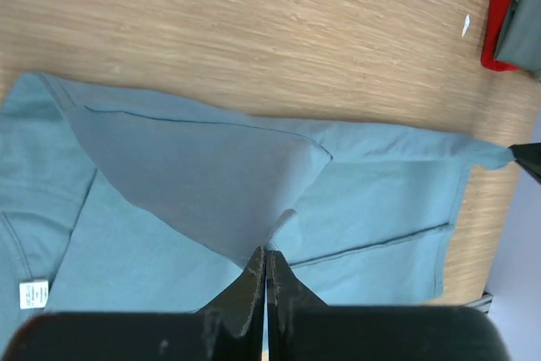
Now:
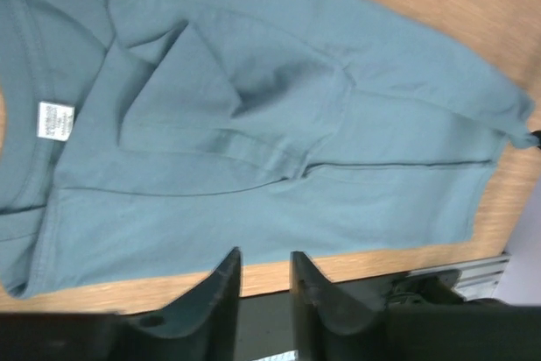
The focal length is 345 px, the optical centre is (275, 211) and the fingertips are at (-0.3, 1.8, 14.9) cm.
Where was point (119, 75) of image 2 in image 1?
[85, 248]
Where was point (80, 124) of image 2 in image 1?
[55, 290]
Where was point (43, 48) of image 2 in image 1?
[19, 241]
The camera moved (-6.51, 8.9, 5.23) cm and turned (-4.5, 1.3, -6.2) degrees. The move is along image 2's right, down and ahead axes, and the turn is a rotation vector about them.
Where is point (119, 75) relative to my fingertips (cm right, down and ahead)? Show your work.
In image 1: (85, 248)
Lens distortion: small
With the camera's turn undone = (85, 248) rotated by (4.5, -1.3, 6.2) degrees = (74, 200)
Disparity in y = 200 - 75 = 125 px
Pixels from centre = 200 - 211 = -11 px
Depth = (focal length · move down - pixels from centre · move ahead) / disparity = (345 · 8.9 - (-11) · 5.23) / 125 = (3070.5 - (-57.53)) / 125 = 3128.03 / 125 = 25.0 cm
Right of the camera ≈ -11.5 cm
Down from the camera ≈ -9.9 cm
From the fingertips = (right, down, depth) - fingertips = (-11.5, -9.9, 25.0) - (-0.3, 1.8, 14.9) = (-11.2, -11.7, 10.1) cm
Between the fingers? no
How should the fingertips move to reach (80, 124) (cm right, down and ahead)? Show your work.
In image 1: (55, 290)
Lens distortion: small
With the camera's turn undone = (55, 290) rotated by (4.5, -1.3, 6.2) degrees = (41, 238)
Disparity in y = 238 - 124 = 114 px
Pixels from centre = 238 - 211 = 27 px
Depth = (focal length · move down - pixels from centre · move ahead) / disparity = (345 · 8.9 - 27 · 5.23) / 114 = (3070.5 - 141.21) / 114 = 2929.29 / 114 = 25.7 cm
Right of the camera ≈ -14.7 cm
Down from the camera ≈ -6.5 cm
From the fingertips = (right, down, depth) - fingertips = (-14.7, -6.5, 25.7) - (-0.3, 1.8, 14.9) = (-14.4, -8.3, 10.8) cm
Between the fingers? no
